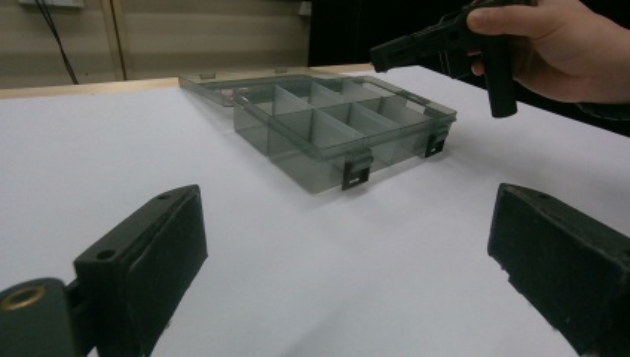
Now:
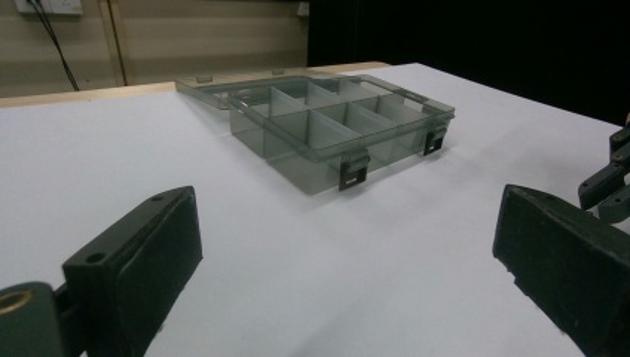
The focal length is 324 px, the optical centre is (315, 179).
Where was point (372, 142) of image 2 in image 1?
[375, 142]
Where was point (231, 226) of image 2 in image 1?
[235, 223]
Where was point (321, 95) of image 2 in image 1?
[325, 95]
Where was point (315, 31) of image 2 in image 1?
[317, 31]
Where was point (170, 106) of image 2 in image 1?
[173, 102]
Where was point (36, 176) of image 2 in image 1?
[40, 168]
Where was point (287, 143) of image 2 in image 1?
[292, 141]
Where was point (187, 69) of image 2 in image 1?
[188, 65]
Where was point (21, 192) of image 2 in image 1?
[25, 184]
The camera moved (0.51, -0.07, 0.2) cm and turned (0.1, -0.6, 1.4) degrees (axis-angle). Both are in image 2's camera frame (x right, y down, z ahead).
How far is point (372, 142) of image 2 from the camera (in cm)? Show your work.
Match in image 1: (375, 142)
Lens distortion: small
Corrected for the turn = (375, 142) rotated by (-0.1, 0.6, -1.4) degrees = (378, 141)
Shift in x = 378 - 372 = 6 px, too small to triangulate
Depth by eye ~ 25.7 cm
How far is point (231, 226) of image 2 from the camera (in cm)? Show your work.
Match in image 1: (235, 223)
Lens distortion: small
Corrected for the turn = (235, 223) rotated by (-0.1, 0.6, -1.4) degrees = (240, 225)
Shift in x = 240 - 231 = 9 px, too small to triangulate
Depth by eye ~ 21.1 cm
